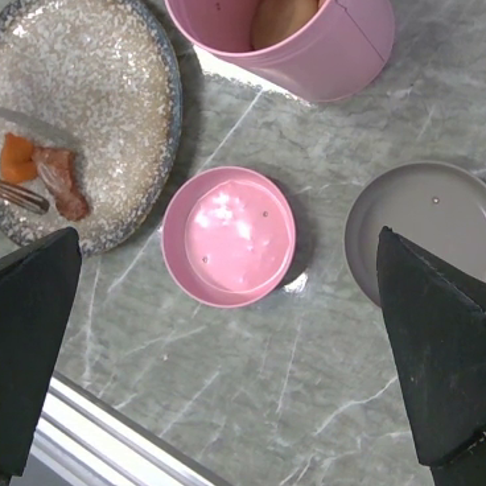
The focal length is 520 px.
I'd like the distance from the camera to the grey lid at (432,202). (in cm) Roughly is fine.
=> roughly 37 centimeters
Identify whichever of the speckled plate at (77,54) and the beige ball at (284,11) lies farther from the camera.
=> the speckled plate
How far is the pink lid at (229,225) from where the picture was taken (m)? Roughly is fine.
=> roughly 0.44 meters
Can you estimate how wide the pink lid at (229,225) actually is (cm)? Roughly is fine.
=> roughly 11 centimeters
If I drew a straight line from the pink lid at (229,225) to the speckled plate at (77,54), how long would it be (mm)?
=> roughly 231 millimeters
